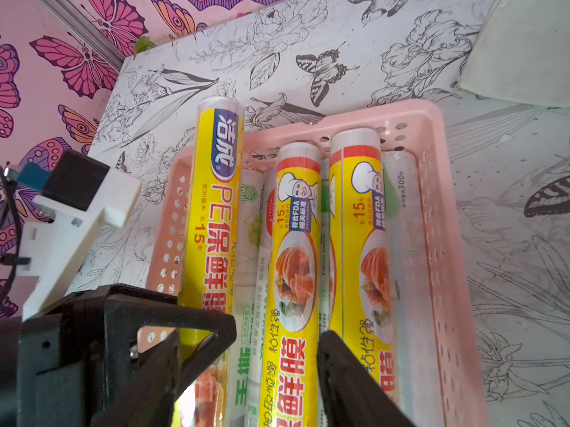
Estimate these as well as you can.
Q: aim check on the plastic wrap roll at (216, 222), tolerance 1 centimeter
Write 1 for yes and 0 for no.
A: 0
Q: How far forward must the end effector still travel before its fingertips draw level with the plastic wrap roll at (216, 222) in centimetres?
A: Close to 7.6 centimeters.
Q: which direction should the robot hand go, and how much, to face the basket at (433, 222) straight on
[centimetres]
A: Move 13.3 centimeters to the right and 0.1 centimeters up to align with the basket at (433, 222).
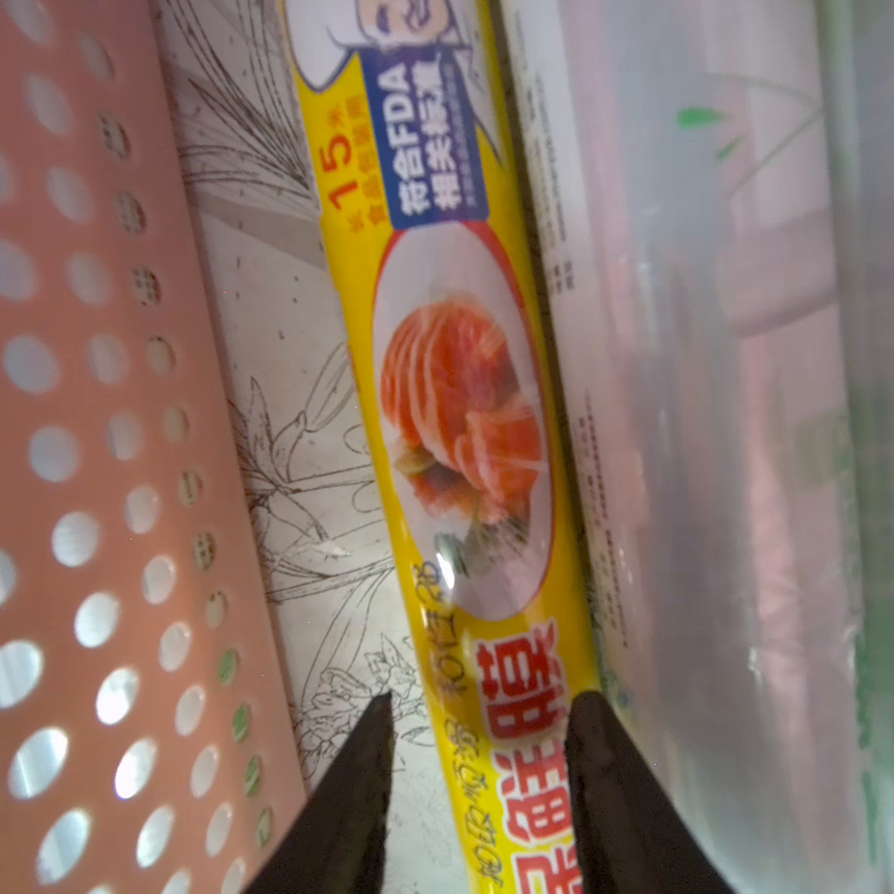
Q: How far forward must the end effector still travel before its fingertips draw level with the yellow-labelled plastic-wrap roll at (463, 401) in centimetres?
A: Close to 2.2 centimeters.
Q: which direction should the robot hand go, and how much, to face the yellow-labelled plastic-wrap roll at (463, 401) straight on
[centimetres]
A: Move 0.5 centimeters to the left and 5.3 centimeters up to align with the yellow-labelled plastic-wrap roll at (463, 401).
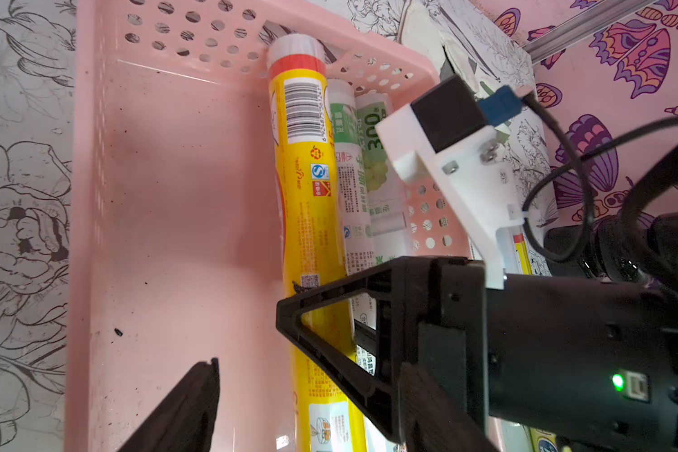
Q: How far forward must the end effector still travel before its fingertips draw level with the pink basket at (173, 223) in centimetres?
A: Close to 11.4 centimeters.
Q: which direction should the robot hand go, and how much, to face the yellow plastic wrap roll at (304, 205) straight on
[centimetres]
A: Move 0.5 centimeters to the left and 1.0 centimeters up to align with the yellow plastic wrap roll at (304, 205).
